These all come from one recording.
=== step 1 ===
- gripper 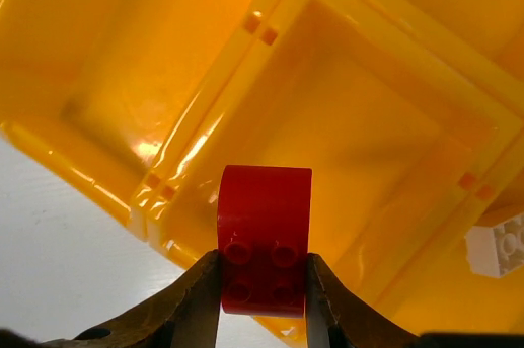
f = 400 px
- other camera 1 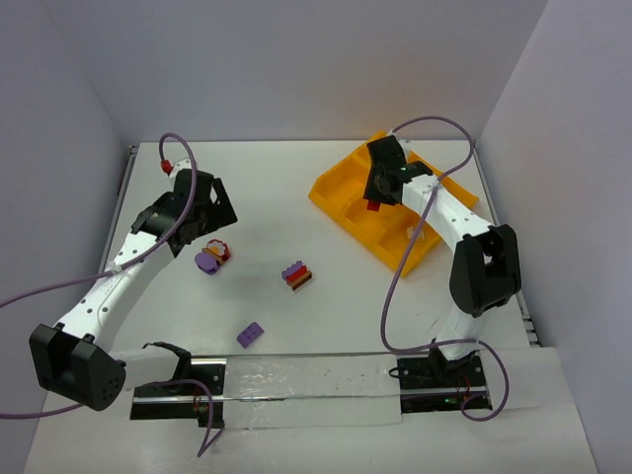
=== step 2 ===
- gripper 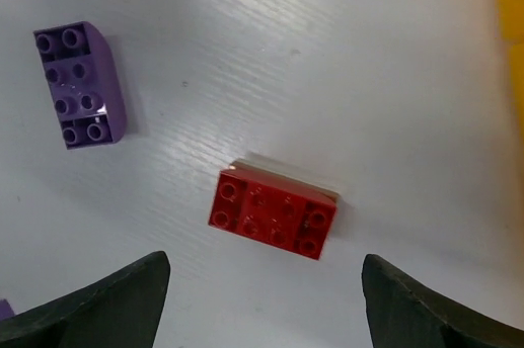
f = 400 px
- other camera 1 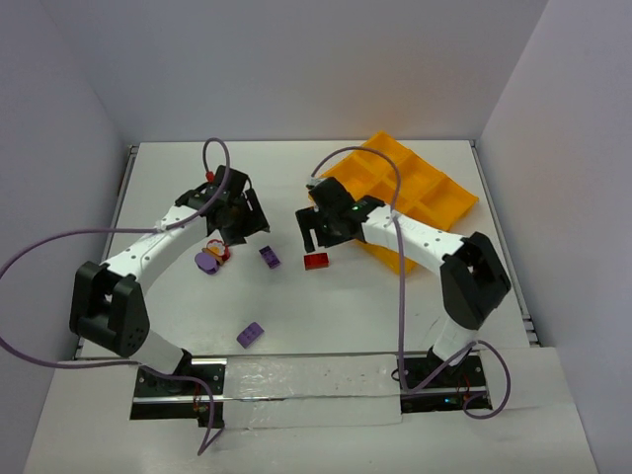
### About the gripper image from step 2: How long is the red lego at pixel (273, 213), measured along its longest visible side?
It measures roughly 0.062 metres.

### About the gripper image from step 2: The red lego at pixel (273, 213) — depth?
Roughly 0.206 metres from the viewpoint.

